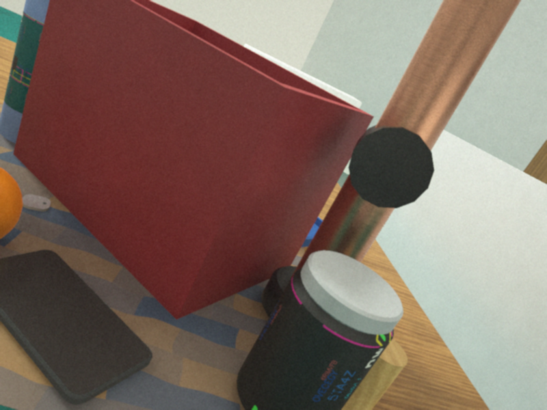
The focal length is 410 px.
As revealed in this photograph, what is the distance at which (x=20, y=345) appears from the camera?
0.273m

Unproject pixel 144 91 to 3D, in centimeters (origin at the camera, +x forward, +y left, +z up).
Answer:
(36.1, 11.3, 10.0)

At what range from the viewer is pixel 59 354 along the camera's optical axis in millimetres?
273

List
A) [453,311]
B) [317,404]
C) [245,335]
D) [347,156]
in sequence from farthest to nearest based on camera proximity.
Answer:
[453,311] > [347,156] > [245,335] > [317,404]

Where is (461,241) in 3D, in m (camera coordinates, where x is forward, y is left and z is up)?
(0.749, -0.345, -0.067)

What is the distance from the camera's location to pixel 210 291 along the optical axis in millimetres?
385

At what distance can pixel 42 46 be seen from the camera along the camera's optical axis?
0.435 m

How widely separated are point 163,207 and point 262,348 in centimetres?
14.9

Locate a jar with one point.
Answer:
[320, 337]

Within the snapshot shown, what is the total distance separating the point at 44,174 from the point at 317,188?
30.2 cm

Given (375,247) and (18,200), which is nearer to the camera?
(18,200)

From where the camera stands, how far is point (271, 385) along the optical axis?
0.940 ft

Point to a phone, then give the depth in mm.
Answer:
[66,326], 294 mm

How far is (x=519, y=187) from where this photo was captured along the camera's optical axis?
0.674 metres

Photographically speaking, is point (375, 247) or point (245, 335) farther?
point (375, 247)

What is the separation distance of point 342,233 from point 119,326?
0.688 ft

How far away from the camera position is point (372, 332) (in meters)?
0.263

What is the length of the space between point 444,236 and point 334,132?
0.500m

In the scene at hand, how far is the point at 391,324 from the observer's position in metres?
0.268

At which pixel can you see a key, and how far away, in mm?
(35, 202), 416 mm
